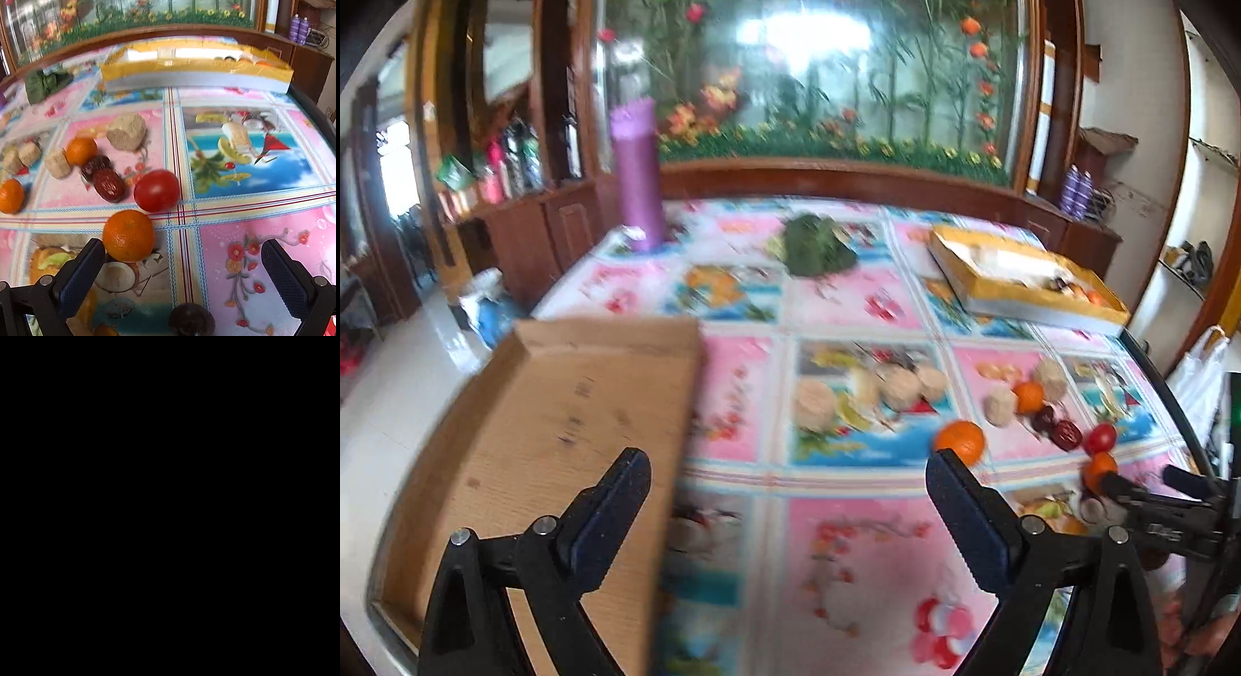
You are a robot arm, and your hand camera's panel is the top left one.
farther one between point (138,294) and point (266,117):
Point (266,117).
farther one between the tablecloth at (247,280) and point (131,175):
Point (131,175).
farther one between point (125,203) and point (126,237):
Point (125,203).
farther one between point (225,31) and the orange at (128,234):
Point (225,31).
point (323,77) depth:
95 cm.
